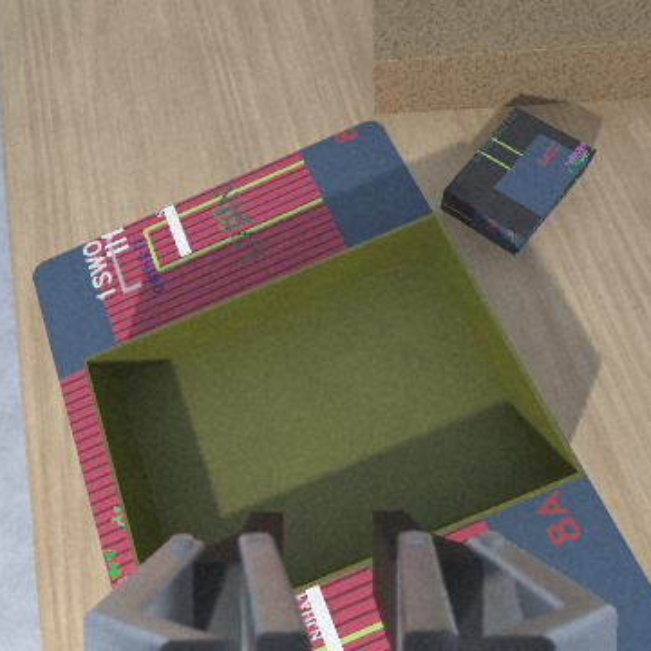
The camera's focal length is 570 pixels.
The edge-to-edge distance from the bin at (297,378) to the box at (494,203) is 3.4 cm.
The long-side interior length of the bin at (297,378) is 26.2 cm.
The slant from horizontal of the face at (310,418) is 0°.
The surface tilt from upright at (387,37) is 90°.
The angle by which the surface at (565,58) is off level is 90°.
